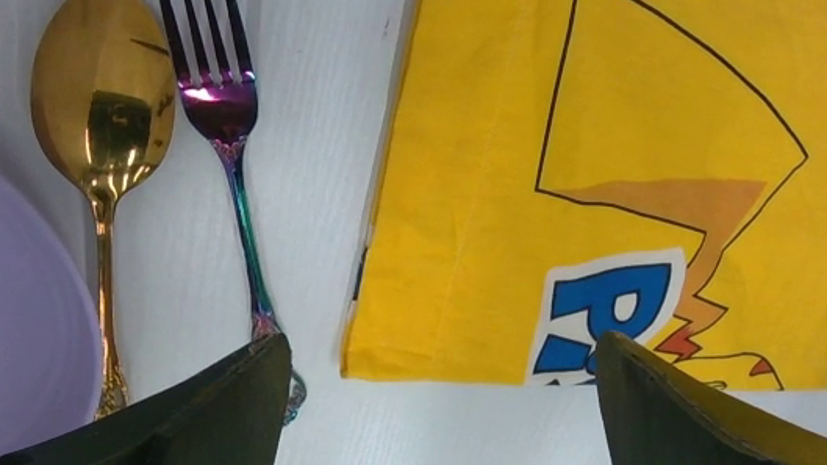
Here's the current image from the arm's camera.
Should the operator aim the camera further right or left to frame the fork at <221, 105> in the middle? Left
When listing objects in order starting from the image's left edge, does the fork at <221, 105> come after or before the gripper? Before
